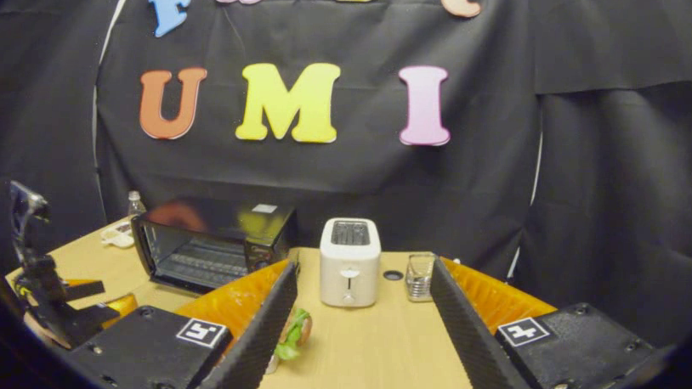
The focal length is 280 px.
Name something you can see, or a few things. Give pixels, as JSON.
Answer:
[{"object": "sandwich", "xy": [292, 337]}, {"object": "oven", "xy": [207, 245]}]

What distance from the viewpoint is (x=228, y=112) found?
0.870 meters

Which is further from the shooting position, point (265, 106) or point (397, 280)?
point (265, 106)

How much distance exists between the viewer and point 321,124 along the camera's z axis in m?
0.879

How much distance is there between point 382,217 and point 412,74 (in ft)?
1.840

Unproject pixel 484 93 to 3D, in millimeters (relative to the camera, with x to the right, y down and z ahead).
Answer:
(486, -385, 802)

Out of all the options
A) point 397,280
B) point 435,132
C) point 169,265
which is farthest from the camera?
point 435,132

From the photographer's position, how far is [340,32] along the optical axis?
79.1 cm

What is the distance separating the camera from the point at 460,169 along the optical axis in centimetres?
86.8

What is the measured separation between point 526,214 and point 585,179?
12.18 inches

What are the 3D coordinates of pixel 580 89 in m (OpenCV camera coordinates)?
(0.709, -0.324, 0.529)

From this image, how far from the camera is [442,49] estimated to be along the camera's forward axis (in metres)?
0.772

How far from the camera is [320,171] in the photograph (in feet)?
2.987

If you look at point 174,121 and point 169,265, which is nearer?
point 169,265

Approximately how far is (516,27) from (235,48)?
1082 mm

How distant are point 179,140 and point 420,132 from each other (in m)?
0.893

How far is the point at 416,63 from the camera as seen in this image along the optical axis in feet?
2.630

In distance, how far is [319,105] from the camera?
86.4cm
